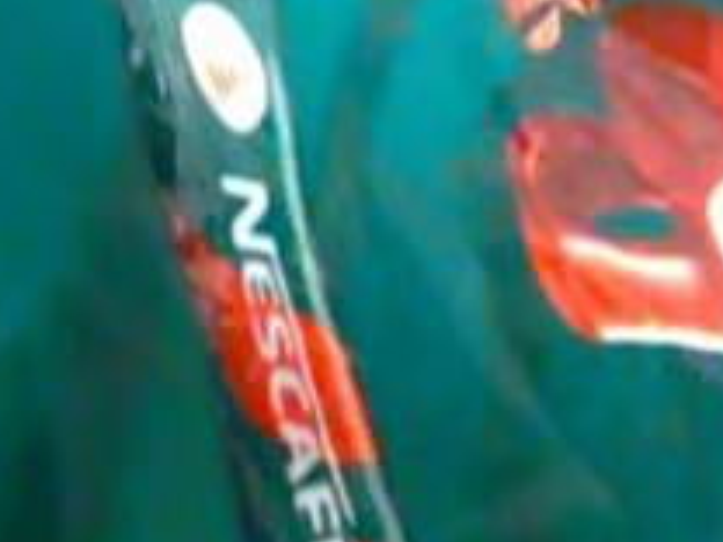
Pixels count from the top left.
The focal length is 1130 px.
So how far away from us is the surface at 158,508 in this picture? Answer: 53mm
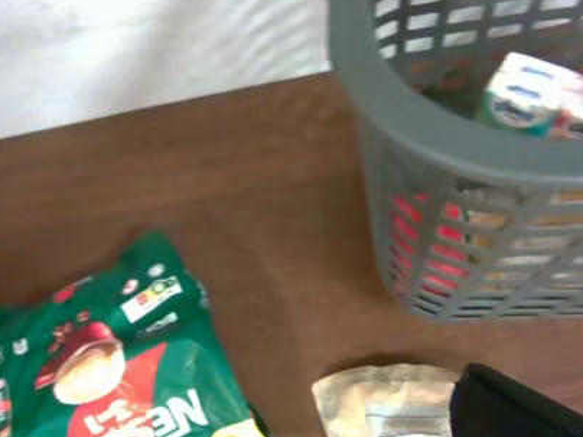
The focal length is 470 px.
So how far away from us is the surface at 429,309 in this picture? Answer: 368mm
